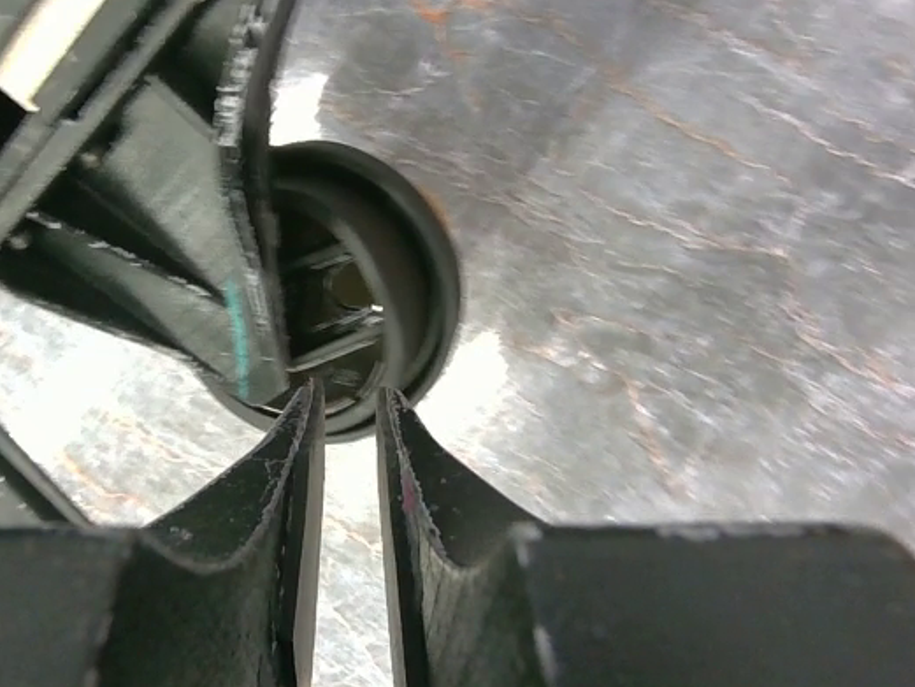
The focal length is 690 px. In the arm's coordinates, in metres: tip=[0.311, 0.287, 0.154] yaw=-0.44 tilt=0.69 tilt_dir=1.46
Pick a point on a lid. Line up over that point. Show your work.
Lid: pixel (415, 260)
Going straight down, the gripper lands at: (380, 361)
Offset right in the image ≈ 0.007 m
Offset up in the image ≈ 0.024 m
Image right, in the arm's axes = (cos(yaw), sin(yaw)) = (cos(-0.44), sin(-0.44)) = (0.905, -0.426)
Image up, in the arm's axes = (-sin(yaw), cos(yaw)) = (0.426, 0.905)
Move = offset right · image right + offset up · image up = 0.007 · (0.905, -0.426) + 0.024 · (0.426, 0.905) = (0.017, 0.019) m
New position = tip + move = (0.311, 0.287) + (0.017, 0.019) = (0.328, 0.306) m
Length of the move = √(0.017² + 0.019²) = 0.025 m
Lined up before the move (within 0.02 m)? 0.025 ≥ 0.02, so no
